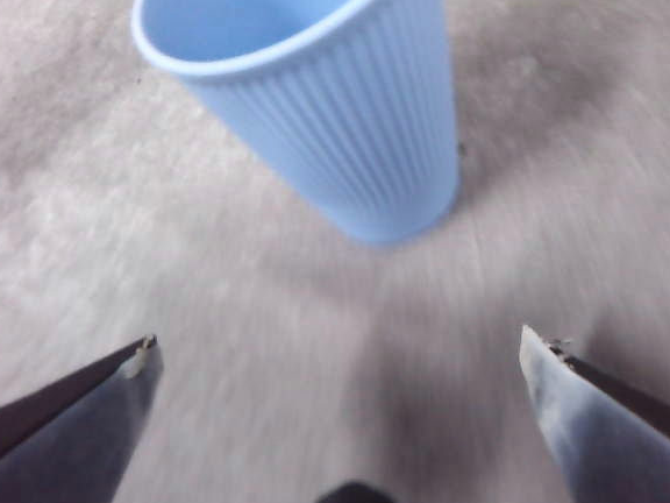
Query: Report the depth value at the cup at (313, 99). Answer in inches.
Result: about 4.9 in
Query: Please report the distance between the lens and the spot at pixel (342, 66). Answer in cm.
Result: about 11.9 cm
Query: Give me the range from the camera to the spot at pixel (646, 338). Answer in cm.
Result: about 15.7 cm
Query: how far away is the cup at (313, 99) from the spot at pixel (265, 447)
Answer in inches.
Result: about 4.8 in
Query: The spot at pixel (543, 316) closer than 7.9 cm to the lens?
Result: no
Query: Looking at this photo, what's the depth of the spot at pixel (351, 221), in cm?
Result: about 19.2 cm
